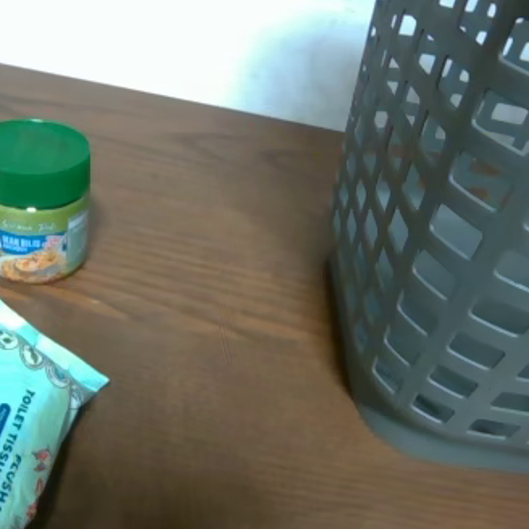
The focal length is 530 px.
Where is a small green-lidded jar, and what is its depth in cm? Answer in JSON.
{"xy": [31, 152], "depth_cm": 29.7}
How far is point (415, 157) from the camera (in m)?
0.220
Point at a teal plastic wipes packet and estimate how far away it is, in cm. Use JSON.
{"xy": [23, 384], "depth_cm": 22.4}
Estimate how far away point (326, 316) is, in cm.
36.2
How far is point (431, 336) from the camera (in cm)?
22.2
